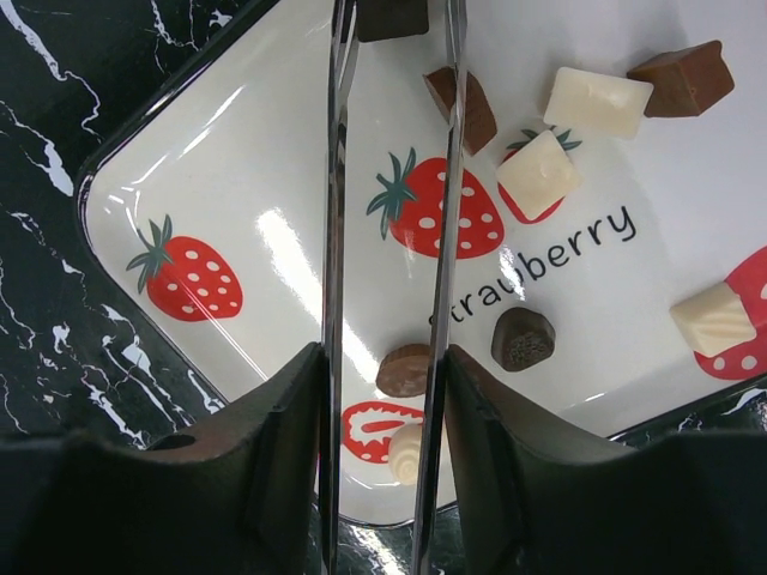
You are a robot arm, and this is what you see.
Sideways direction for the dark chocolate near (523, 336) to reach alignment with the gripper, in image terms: left.
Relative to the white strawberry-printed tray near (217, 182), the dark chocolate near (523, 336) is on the right in the image.
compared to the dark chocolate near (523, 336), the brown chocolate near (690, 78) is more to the right in this shot.
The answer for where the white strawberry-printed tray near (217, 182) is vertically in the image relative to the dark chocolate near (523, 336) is up.
